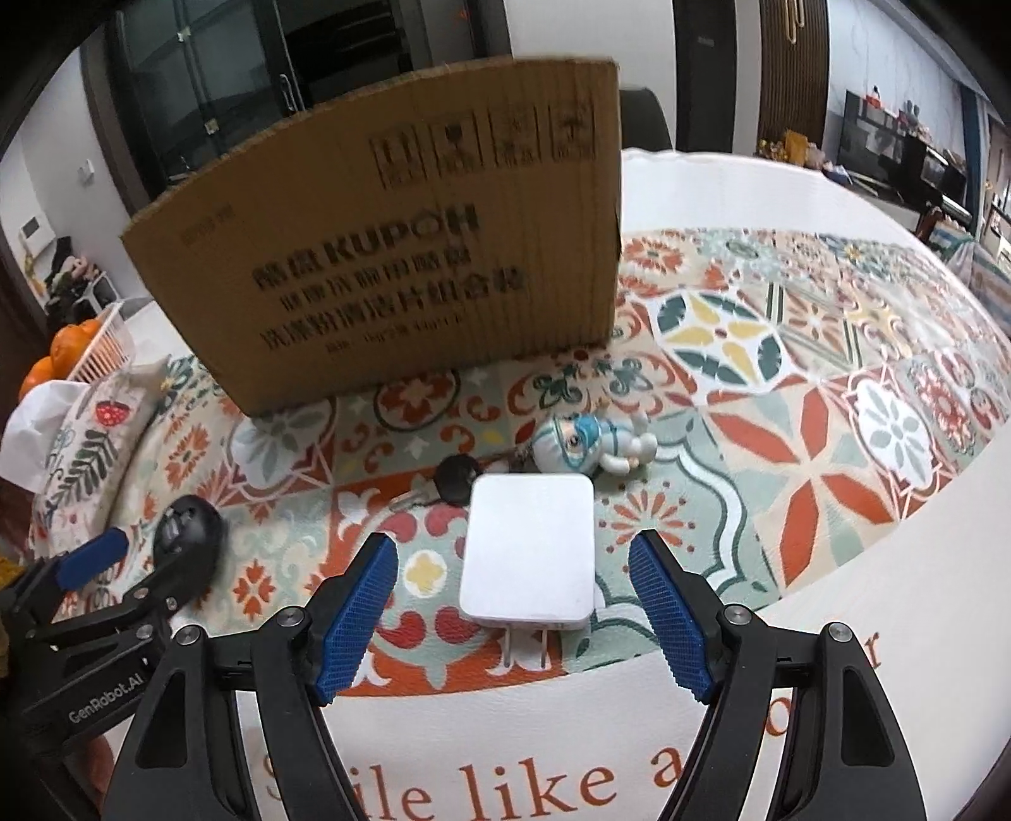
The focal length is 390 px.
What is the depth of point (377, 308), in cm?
16.5
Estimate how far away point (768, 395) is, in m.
0.175
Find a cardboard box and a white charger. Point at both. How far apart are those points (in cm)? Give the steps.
Cardboard box: pixel (433, 220), depth ≈ 13.3 cm
White charger: pixel (528, 542), depth ≈ 12.6 cm
Difference across the image ≈ 12.5 cm
Depth difference = 13.3 − 12.6 = 0.7 cm
Total distance = √(difference across the image² + depth difference²) = √(12.5² + 0.7²) = 12.5 cm
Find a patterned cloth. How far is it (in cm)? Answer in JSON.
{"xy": [816, 383], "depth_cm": 17.5}
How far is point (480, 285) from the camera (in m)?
0.163
